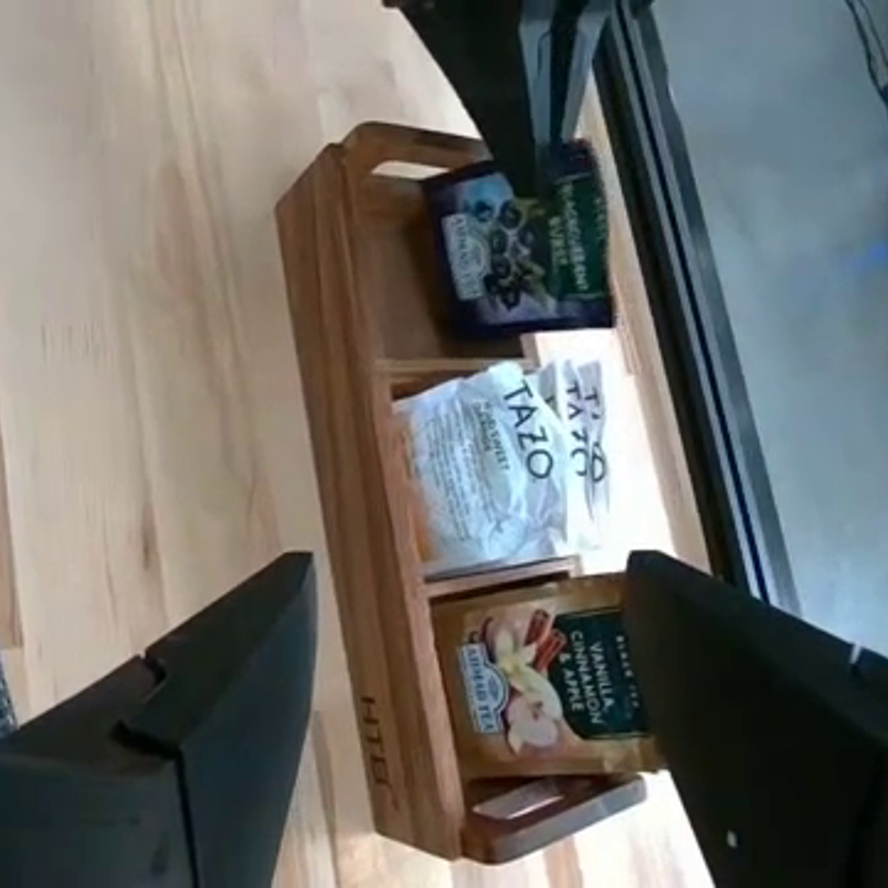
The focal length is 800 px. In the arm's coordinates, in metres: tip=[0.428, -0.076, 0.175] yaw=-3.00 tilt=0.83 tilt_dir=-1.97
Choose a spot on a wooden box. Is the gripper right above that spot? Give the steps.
Wooden box: at (356, 494)
Going straight down, the gripper lands at: (168, 658)
Gap right in the picture ≈ 0.054 m
Gap up in the picture ≈ 0.056 m
Picture right, in the arm's axes = (cos(yaw), sin(yaw)) = (cos(-3.00), sin(-3.00)) = (-0.990, -0.141)
Picture up, in the arm's axes = (-sin(yaw), cos(yaw)) = (0.141, -0.990)
Move = gap right × picture right + gap up × picture up = 0.054 × (-0.990, -0.141) + 0.056 × (0.141, -0.990) = (-0.046, -0.063) m
Target = tip + move = (0.428, -0.076) + (-0.046, -0.063) = (0.382, -0.139) m
Length of the move = √((-0.046)² + (-0.063)²) = 0.078 m
Lined up (within 0.02 m)? 0.078 ≥ 0.02, so no
